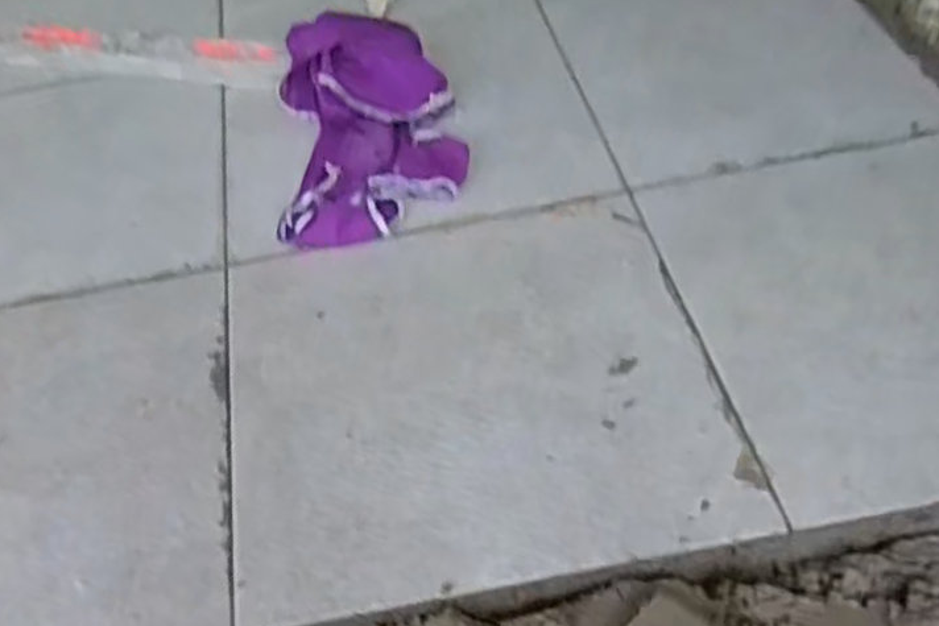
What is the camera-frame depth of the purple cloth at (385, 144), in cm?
92.0
